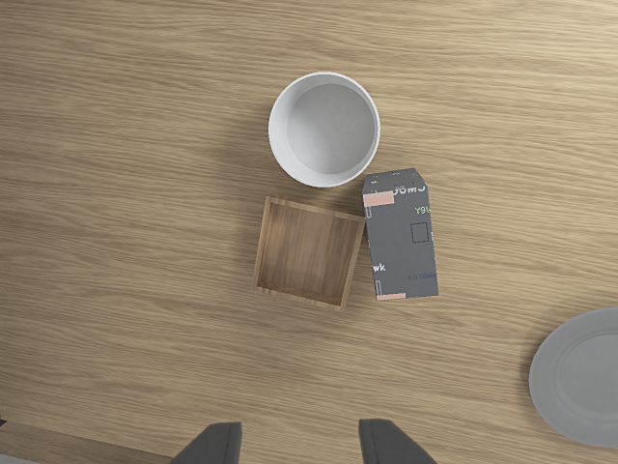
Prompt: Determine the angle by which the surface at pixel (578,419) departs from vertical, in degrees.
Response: 71

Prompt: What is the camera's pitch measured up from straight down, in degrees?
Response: 17

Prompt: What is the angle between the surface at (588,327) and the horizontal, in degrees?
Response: 13

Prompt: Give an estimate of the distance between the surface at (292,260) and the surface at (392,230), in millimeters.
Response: 188

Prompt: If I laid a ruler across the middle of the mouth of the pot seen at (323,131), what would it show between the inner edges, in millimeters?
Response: 104

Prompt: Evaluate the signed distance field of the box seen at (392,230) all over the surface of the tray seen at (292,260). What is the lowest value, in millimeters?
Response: 5

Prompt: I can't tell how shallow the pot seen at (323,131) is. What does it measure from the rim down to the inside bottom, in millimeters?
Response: 60

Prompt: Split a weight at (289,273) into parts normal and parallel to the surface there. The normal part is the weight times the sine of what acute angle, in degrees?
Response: 90

